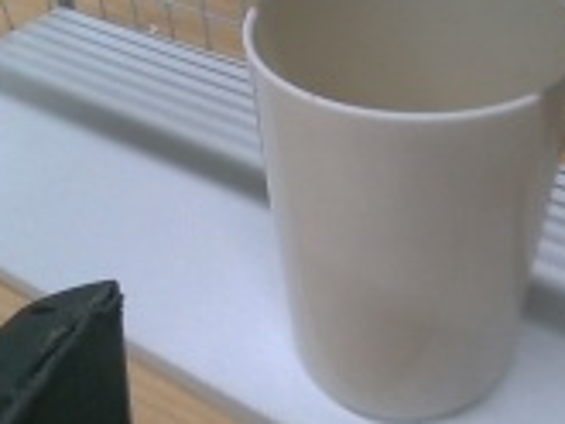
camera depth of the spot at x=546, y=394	8.0 inches
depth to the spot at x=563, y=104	5.7 inches
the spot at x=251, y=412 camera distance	8.4 inches
